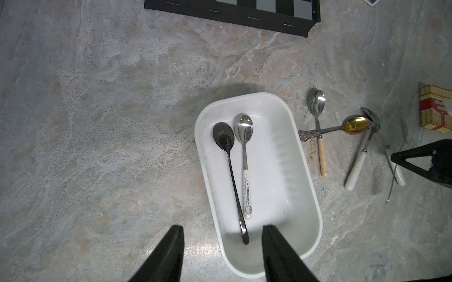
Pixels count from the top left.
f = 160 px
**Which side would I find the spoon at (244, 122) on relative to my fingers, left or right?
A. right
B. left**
A

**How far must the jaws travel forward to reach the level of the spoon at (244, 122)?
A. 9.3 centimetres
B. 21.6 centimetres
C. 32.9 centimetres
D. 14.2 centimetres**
B

